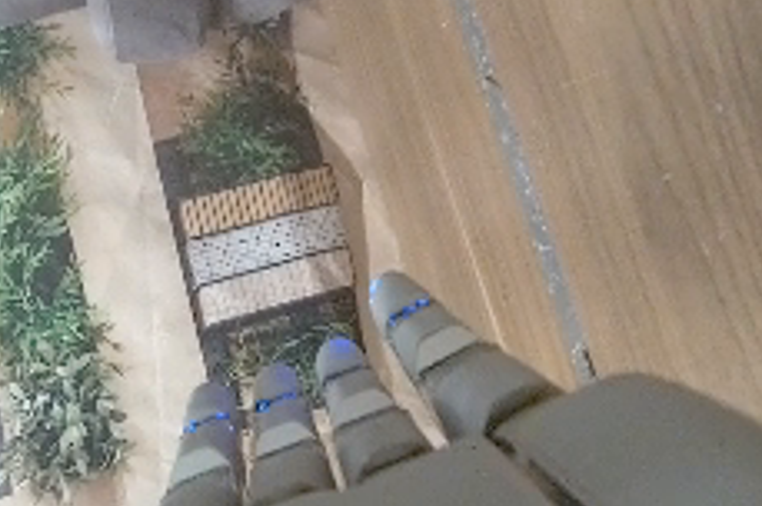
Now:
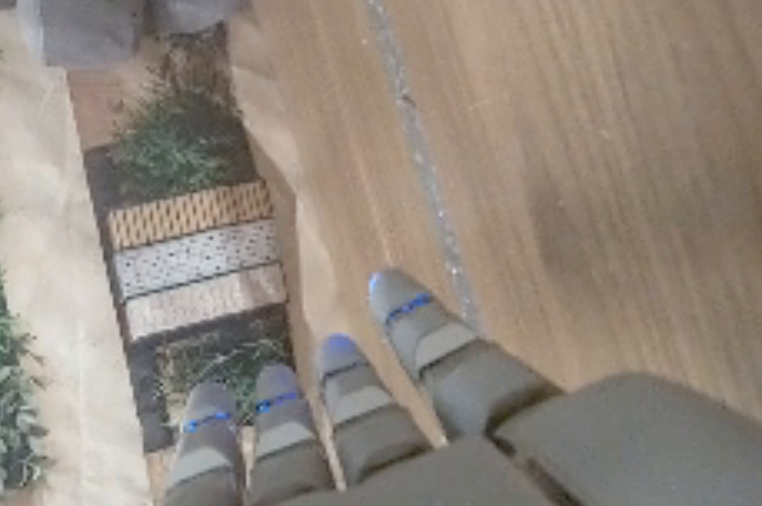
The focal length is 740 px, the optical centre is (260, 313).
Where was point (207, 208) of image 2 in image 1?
[276, 195]
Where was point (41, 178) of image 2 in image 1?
[115, 171]
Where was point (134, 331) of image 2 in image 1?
[207, 317]
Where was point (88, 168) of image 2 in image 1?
[159, 159]
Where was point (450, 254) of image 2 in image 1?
[538, 232]
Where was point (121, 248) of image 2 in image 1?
[193, 236]
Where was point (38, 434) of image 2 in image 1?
[117, 418]
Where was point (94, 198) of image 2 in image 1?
[166, 189]
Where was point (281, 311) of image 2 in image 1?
[349, 294]
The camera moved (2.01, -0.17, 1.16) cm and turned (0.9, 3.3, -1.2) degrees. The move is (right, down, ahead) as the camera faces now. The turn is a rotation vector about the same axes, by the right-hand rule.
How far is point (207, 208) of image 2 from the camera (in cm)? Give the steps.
In image 1: (276, 195)
Lens distortion: small, but non-square pixels can throw off triangulation
Estimated depth ~ 55.2 cm
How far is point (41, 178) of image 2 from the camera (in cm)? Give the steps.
In image 1: (115, 171)
Lens distortion: small, but non-square pixels can throw off triangulation
Estimated depth ~ 53.9 cm
